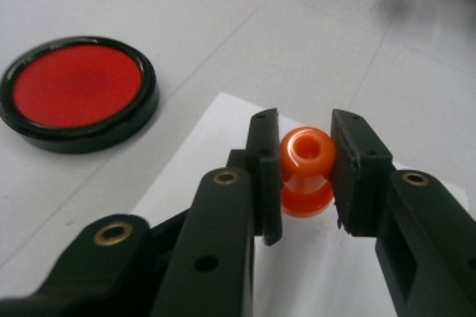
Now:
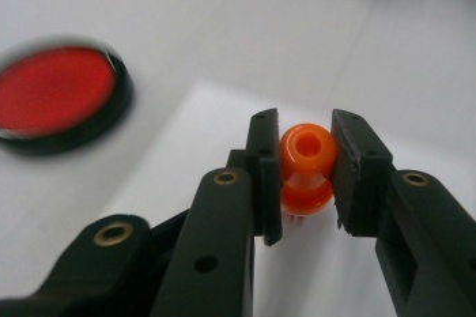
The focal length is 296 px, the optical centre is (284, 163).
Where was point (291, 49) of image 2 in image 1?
[310, 68]
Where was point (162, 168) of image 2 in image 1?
[189, 173]
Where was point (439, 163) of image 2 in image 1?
hidden
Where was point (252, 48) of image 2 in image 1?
[273, 62]
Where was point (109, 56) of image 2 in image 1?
[138, 58]
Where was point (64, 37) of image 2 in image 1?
[87, 31]
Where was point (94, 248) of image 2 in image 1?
on the gripper
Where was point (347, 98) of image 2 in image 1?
hidden
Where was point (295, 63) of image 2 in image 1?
[314, 81]
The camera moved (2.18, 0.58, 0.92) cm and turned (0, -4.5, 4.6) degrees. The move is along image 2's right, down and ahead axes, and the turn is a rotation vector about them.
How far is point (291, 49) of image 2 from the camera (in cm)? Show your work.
Match in image 1: (310, 68)
Lens distortion: small
Without the rotation = (310, 68) rotated by (0, 4.5, -4.6) degrees = (326, 64)
Disparity in x = 326 − 291 = 35 px
Pixels from centre = 326 − 284 = 42 px
Depth = (focal length × move right − pixels from centre × move ahead) ÷ disparity = (296 × 2.18 − 42 × 0.92) ÷ 35 = (645.28 − 38.64) ÷ 35 = 606.64 ÷ 35 = 17.3 cm
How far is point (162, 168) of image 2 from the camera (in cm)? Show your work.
Match in image 1: (189, 173)
Lens distortion: small
Without the rotation = (189, 173) rotated by (0, 4.5, -4.6) degrees = (215, 179)
Disparity in x = 215 − 162 = 53 px
Pixels from centre = 215 − 284 = -69 px
Depth = (focal length × move right − pixels from centre × move ahead) ÷ disparity = (296 × 2.18 − (-69) × 0.92) ÷ 53 = (645.28 − (-63.48)) ÷ 53 = 708.76 ÷ 53 = 13.4 cm
